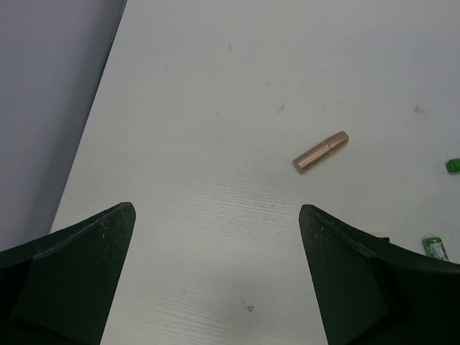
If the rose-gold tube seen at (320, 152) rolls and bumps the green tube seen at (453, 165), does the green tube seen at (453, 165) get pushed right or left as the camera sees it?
right
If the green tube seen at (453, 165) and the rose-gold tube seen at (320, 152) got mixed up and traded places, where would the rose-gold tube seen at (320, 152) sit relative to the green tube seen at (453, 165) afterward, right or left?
right
